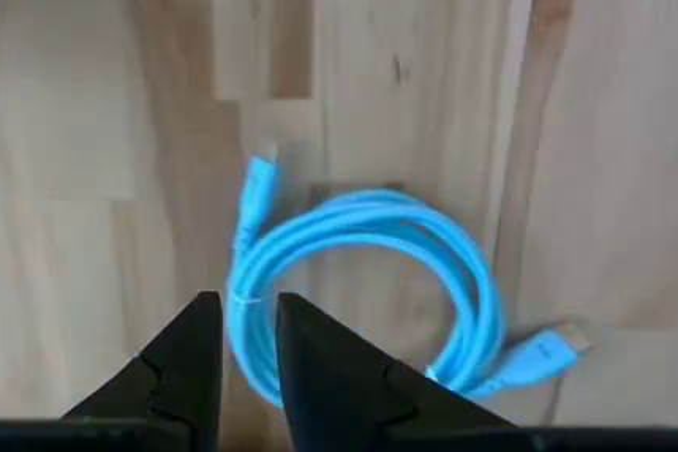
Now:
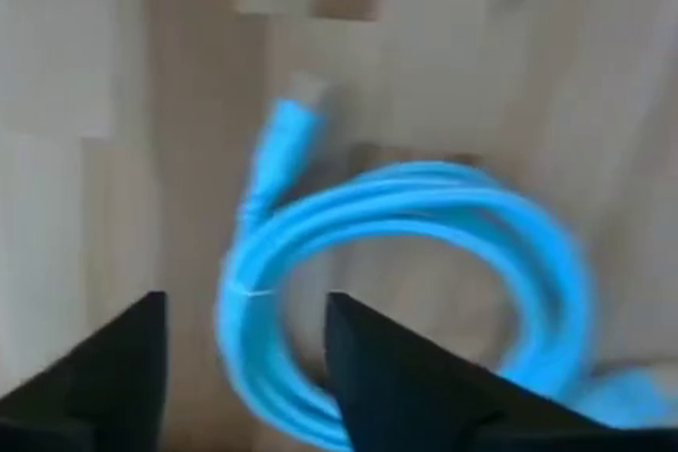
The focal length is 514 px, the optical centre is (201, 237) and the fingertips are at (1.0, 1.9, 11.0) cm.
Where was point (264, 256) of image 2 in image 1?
[255, 272]
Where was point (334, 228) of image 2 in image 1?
[304, 245]
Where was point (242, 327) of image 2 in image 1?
[244, 329]
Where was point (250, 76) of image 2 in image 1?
[228, 143]
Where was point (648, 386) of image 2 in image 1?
[556, 344]
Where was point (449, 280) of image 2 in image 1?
[397, 275]
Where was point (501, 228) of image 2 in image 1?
[427, 234]
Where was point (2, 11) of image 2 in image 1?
[43, 110]
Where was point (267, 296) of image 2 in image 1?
[261, 302]
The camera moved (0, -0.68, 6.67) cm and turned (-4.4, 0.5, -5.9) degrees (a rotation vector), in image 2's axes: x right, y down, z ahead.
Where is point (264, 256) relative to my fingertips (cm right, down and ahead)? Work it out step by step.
In image 1: (255, 272)
Lens distortion: small
Without the rotation = (255, 272) rotated by (4.4, -0.5, 5.9) degrees = (248, 238)
Parallax in y = 238 - 256 = -18 px
Pixels from centre = 238 - 237 = 1 px
Depth = (focal length * move down - pixels from centre * move ahead) / parallax = (514 * (-0.68) - 1 * 6.67) / (-18) = (-349.52 - 6.67) / (-18) = -356.19 / (-18) = 19.8 cm
Right of the camera = (x - centre x) * depth / focal length = (264 - 201) * 19.8 / 514 = 2.4 cm
Down from the camera = (y - centre y) * depth / focal length = (256 - 237) * 19.8 / 514 = 0.7 cm
Offset = (right, down, depth) - fingertips = (2.4, 0.7, 19.8) - (1.0, 1.9, 11.0) = (1.4, -1.2, 8.8) cm
Is that point where the fingertips would close? no
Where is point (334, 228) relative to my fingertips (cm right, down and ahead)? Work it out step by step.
In image 1: (304, 245)
Lens distortion: small
Without the rotation = (304, 245) rotated by (4.4, -0.5, 5.9) degrees = (300, 216)
Parallax in x = 300 - 334 = -34 px
Pixels from centre = 300 - 201 = 99 px
Depth = (focal length * move right - pixels from centre * move ahead) / parallax = (514 * 0 - 99 * 6.67) / (-34) = (0 - 660.33) / (-34) = -660.33 / (-34) = 19.4 cm
Right of the camera = (x - centre x) * depth / focal length = (334 - 201) * 19.4 / 514 = 5.0 cm
Down from the camera = (y - centre y) * depth / focal length = (228 - 237) * 19.4 / 514 = -0.3 cm
Offset = (right, down, depth) - fingertips = (5.0, -0.3, 19.4) - (1.0, 1.9, 11.0) = (4.0, -2.2, 8.4) cm
Is that point where the fingertips would close? no
